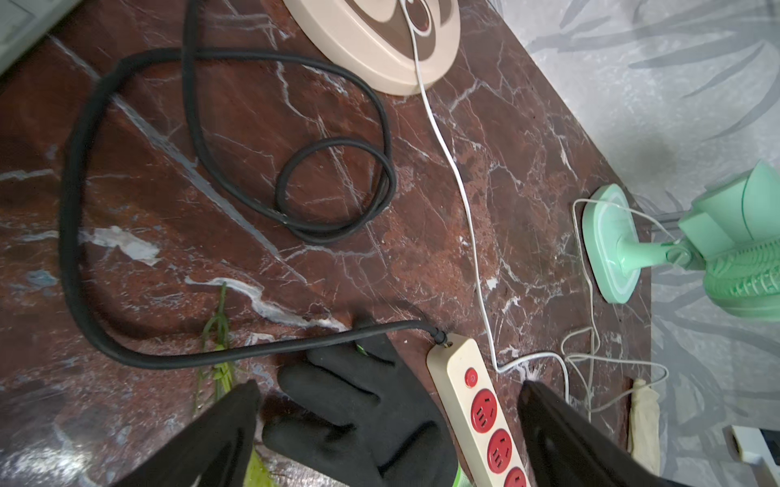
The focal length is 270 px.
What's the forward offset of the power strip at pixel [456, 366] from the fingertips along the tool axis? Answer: 11.4 cm.
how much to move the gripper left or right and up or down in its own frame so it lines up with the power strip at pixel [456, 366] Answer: Right 6.3 cm, down 12.1 cm.
